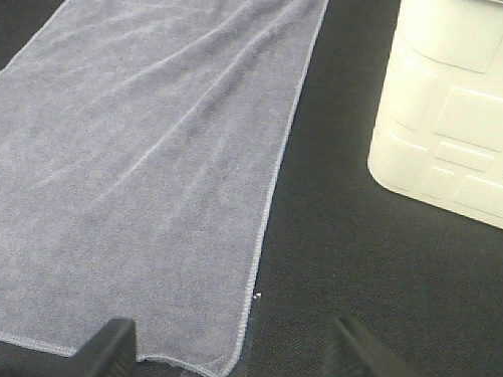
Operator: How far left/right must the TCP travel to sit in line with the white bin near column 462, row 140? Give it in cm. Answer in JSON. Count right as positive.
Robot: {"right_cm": 17.1}
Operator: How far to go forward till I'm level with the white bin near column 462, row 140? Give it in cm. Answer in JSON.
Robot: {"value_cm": 25.4}
